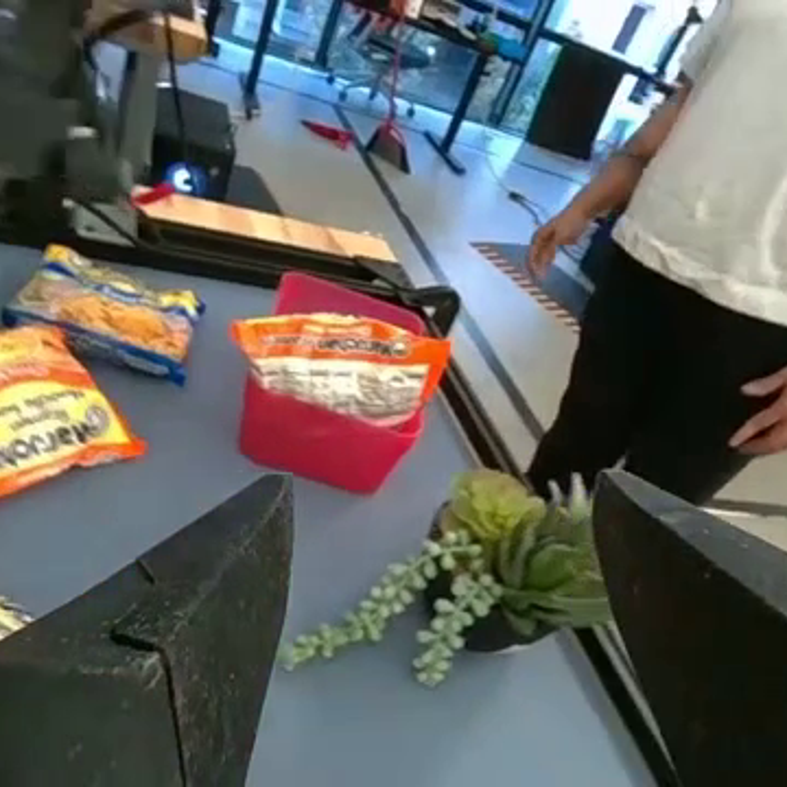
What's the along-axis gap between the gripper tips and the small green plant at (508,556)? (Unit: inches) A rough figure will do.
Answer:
9
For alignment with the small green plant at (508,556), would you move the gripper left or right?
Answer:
right
